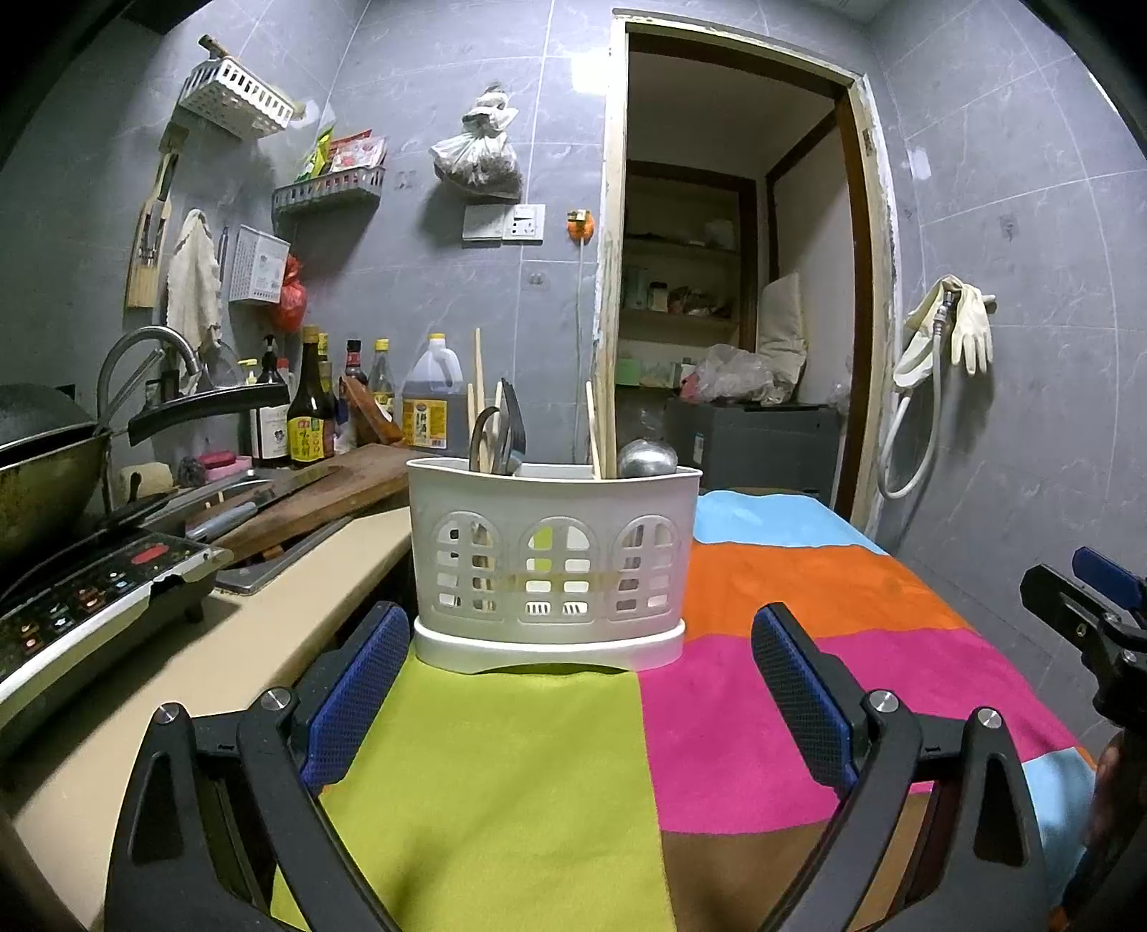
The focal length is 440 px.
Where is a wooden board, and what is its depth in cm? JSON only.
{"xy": [315, 488], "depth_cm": 52.6}
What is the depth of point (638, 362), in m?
1.99
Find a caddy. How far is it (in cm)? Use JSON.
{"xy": [552, 560], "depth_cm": 24.7}
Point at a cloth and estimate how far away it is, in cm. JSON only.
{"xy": [502, 774], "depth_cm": 17.6}
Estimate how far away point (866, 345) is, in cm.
92.7
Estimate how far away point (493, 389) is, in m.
0.89
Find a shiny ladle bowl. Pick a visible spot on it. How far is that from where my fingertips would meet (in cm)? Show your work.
Where the fingertips would meet: at (575, 599), depth ≈ 13.1 cm
Shiny ladle bowl: at (646, 459), depth ≈ 30.9 cm
Forward = object depth − fingertip depth = 30.9 − 13.1 = 17.8 cm
Right of the fingertips ≈ 5.0 cm
Down from the fingertips ≈ -5.2 cm
Straight-line distance = √(forward² + right² + down²) = √(17.8² + 5.0² + (-5.2)²) = 19.2 cm
